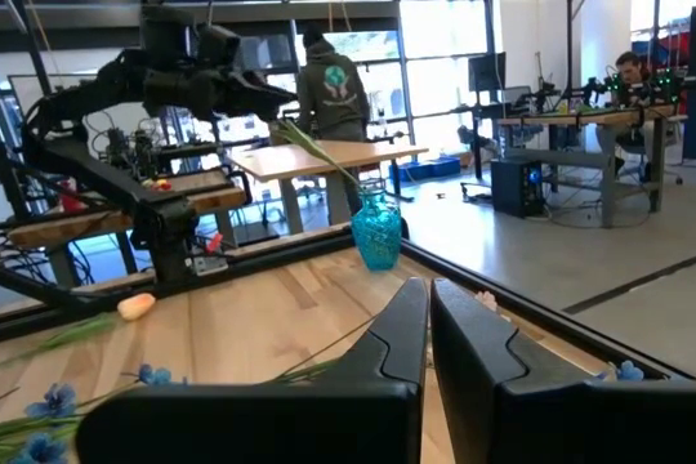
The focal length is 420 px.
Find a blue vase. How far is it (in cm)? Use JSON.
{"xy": [377, 221], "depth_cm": 64.8}
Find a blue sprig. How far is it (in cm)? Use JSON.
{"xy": [56, 407], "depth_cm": 35.6}
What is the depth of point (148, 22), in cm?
55.3
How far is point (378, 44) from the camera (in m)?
4.696
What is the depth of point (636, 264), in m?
2.489
